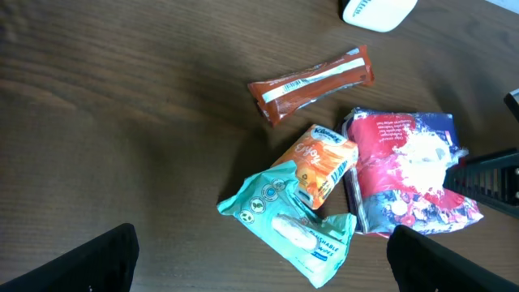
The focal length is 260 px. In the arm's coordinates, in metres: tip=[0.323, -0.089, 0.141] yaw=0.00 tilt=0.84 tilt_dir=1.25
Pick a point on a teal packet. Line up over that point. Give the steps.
Teal packet: pixel (309, 239)
Going straight down, the gripper lands at: (203, 236)
Offset right in the picture ≈ 0.078 m
Offset up in the picture ≈ -0.002 m
Picture right, in the arm's axes = (cos(yaw), sin(yaw)) = (cos(0.00), sin(0.00)) = (1.000, 0.000)
Picture up, in the arm's axes = (-sin(yaw), cos(yaw)) = (0.000, 1.000)
Move = offset right × picture right + offset up × picture up = 0.078 × (1.000, 0.000) + (-0.002) × (0.000, 1.000) = (0.078, -0.002) m
New position = tip + move = (0.323, -0.089) + (0.078, -0.002) = (0.401, -0.091) m
Distance to move = √(0.078² + (-0.002)²) = 0.078 m
Lined up already (within 0.02 m)? 0.078 ≥ 0.02, so no
